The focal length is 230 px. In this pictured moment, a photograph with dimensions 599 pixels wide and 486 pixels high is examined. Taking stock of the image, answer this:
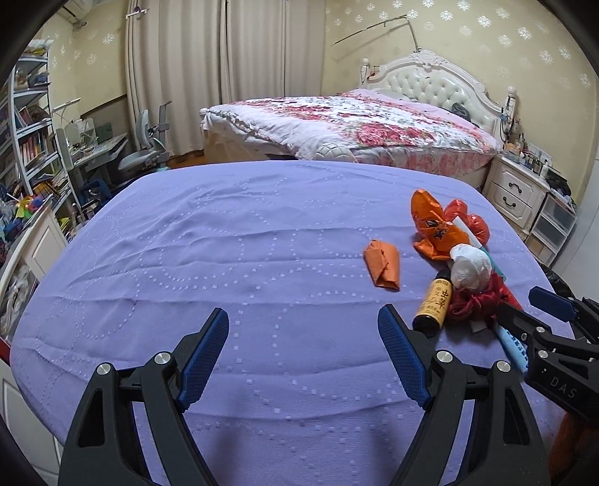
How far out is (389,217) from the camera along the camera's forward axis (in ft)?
0.917

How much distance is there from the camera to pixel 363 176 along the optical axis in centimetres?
36.9

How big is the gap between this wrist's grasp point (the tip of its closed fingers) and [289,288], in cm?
6.5

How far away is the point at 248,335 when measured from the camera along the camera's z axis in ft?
0.525

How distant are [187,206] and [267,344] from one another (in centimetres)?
24.1

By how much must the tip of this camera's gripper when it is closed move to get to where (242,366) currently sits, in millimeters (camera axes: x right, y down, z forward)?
(-41, 45, 11)

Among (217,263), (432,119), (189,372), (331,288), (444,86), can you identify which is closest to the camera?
(189,372)

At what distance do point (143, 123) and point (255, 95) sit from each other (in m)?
1.428

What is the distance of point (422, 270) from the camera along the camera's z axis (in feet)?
0.689

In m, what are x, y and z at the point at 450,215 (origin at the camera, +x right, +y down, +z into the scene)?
(0.176, -0.042, 0.231)

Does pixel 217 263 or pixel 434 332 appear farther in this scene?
pixel 217 263

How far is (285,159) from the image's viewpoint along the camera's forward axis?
0.631m

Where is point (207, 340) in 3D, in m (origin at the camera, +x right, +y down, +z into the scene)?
(-0.041, 0.038, 0.087)

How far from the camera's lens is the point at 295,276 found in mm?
204

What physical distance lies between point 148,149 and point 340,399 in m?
2.264

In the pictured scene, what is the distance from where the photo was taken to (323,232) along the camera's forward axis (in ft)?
0.829

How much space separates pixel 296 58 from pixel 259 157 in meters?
2.513

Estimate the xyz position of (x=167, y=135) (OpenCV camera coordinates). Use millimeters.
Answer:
(-1529, -1314, 2030)

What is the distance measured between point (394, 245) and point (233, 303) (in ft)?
0.575

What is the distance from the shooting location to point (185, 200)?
0.314m

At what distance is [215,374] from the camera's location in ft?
0.442

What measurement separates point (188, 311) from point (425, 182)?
0.422 m

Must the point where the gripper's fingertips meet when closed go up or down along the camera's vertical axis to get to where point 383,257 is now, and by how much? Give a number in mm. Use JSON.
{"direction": "up", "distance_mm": 29}

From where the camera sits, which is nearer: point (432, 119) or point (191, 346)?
point (191, 346)

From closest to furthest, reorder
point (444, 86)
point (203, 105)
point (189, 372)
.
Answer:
point (189, 372)
point (444, 86)
point (203, 105)

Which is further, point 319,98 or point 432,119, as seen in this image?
point 319,98

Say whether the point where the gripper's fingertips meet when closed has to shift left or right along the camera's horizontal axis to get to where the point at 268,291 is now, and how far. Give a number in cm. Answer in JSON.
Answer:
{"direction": "left", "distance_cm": 2.9}
